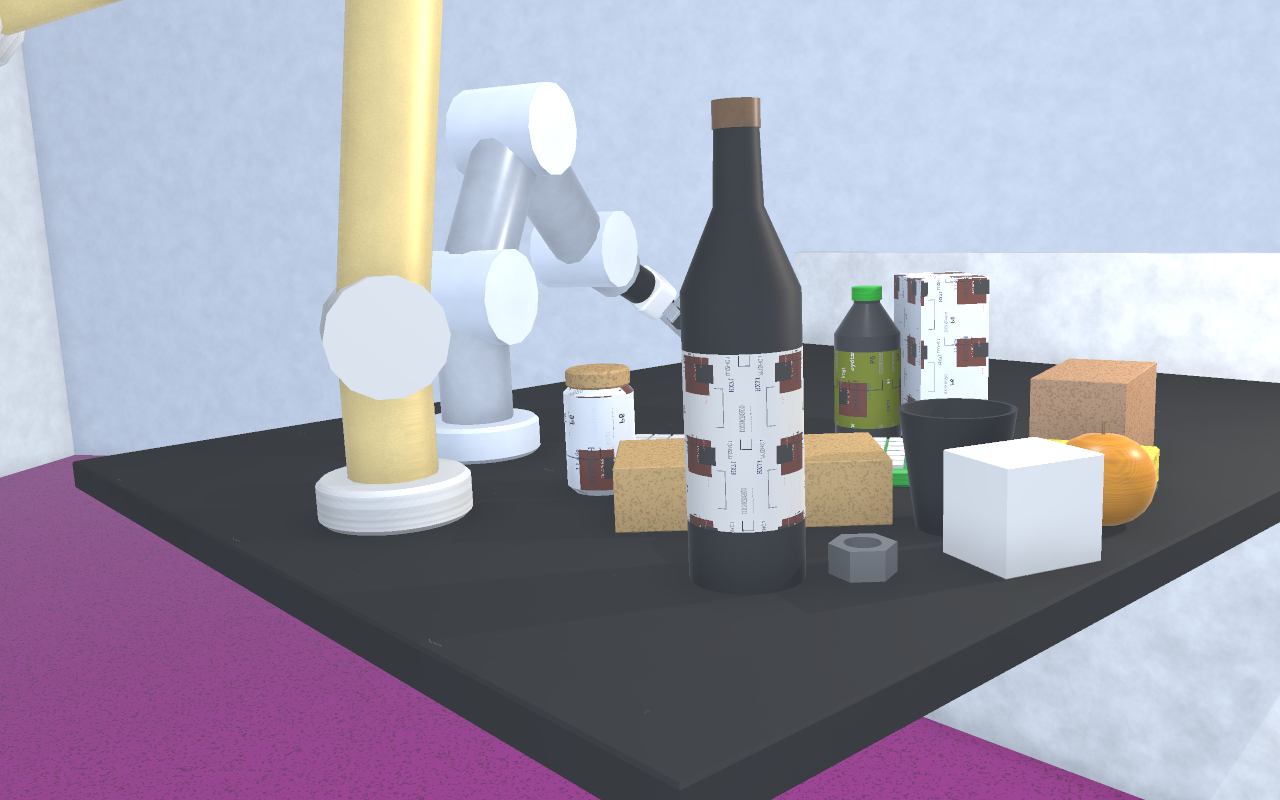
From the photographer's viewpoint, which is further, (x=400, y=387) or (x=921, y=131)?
(x=921, y=131)

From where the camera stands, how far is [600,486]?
93.2cm

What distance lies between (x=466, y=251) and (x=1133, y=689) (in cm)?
111.2

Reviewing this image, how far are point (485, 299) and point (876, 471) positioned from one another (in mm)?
422

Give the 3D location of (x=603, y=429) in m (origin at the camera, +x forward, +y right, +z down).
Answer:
(0.924, -0.030, 0.025)

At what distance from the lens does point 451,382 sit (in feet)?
3.59

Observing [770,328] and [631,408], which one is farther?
[631,408]

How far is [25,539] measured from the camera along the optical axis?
10.188ft

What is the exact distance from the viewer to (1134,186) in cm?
320.2

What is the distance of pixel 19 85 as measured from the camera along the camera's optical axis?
3.99 m

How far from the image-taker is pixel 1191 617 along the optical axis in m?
1.46

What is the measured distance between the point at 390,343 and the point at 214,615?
1.84 m

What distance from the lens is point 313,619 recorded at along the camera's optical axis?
73.5cm

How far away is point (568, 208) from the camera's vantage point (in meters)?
1.25

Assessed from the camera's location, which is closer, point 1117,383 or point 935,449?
point 935,449

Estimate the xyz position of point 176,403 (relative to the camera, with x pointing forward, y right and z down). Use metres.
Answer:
(4.109, -1.719, 0.013)

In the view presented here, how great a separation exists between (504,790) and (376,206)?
1.09m
